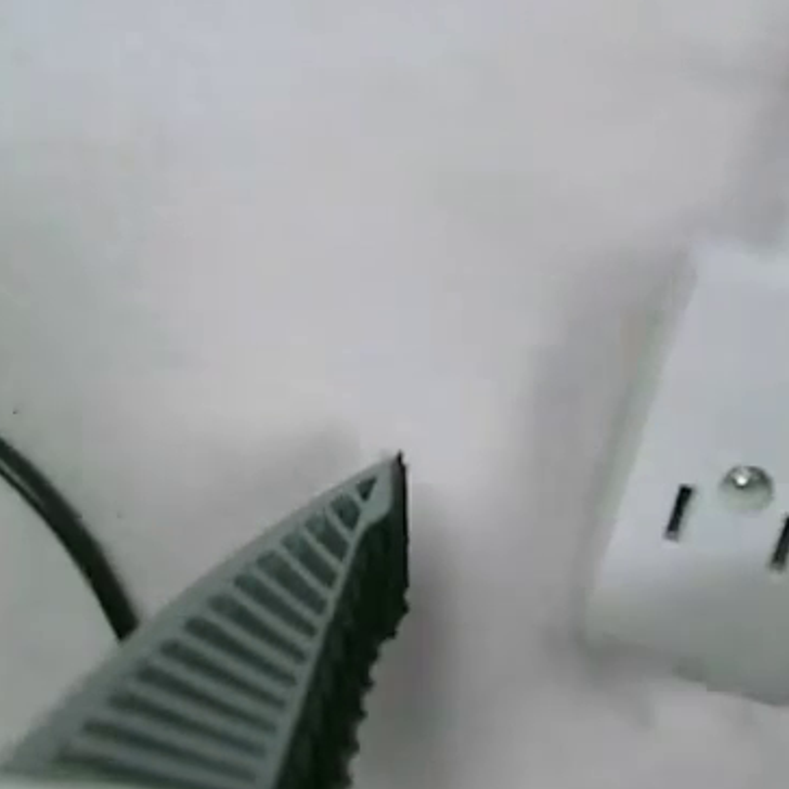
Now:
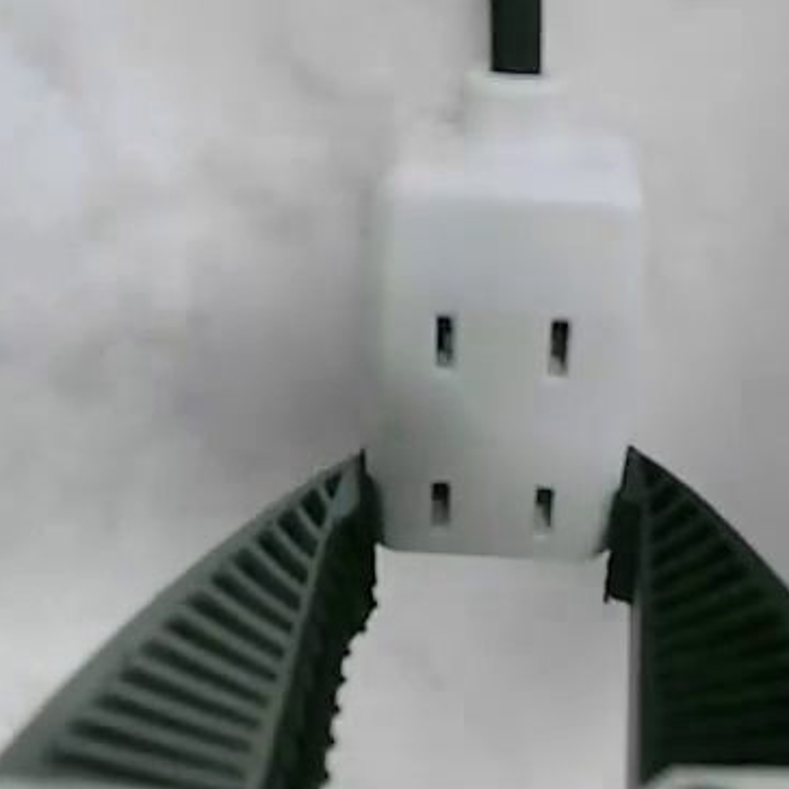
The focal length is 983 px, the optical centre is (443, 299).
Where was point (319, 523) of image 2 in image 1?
on the gripper
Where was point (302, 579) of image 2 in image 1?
on the gripper
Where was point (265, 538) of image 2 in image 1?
on the gripper
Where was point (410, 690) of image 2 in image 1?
out of view
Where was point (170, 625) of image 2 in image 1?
on the gripper
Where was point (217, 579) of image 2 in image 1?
on the gripper
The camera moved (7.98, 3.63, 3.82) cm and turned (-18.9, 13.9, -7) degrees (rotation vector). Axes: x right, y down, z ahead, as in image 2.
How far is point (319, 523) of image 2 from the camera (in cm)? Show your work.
Match in image 1: it moves with the camera, so can't triangulate
Depth: about 11.5 cm
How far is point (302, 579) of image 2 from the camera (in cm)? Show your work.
Match in image 1: it moves with the camera, so can't triangulate
Depth: about 10.5 cm
